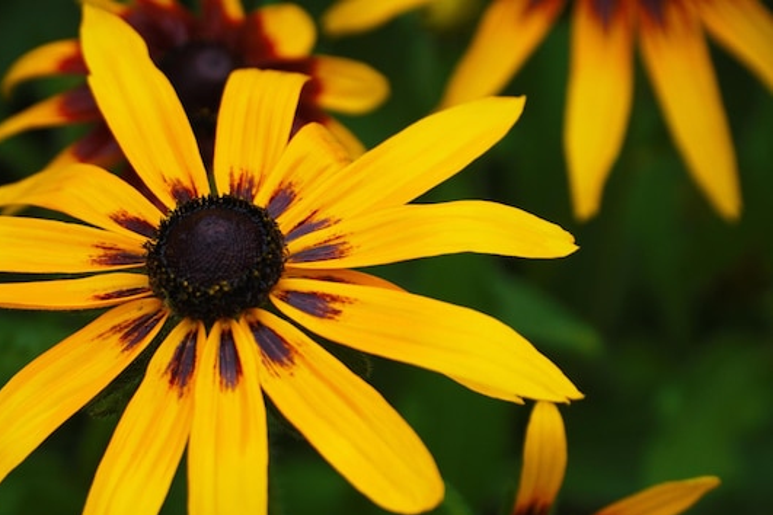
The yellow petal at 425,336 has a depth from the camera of 248 millimetres.
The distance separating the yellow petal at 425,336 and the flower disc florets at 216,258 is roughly 29 millimetres.
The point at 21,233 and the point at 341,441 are 55 millimetres apart.
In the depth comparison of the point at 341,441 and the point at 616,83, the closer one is the point at 341,441.
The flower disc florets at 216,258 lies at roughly 258 millimetres from the camera.
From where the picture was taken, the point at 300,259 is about 265 millimetres away.
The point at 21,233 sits 266 millimetres from the camera.
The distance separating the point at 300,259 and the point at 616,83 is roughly 97 millimetres.
